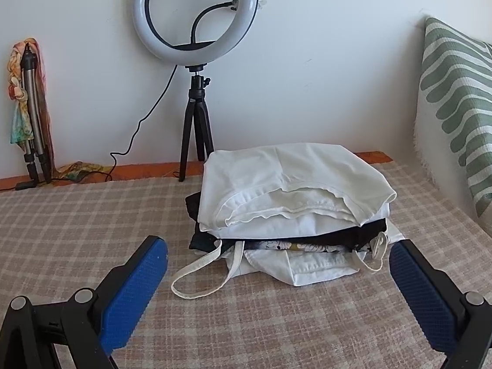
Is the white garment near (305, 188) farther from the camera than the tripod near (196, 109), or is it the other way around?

tripod

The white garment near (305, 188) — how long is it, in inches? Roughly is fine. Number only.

10

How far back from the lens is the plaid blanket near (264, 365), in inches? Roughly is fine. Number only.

8

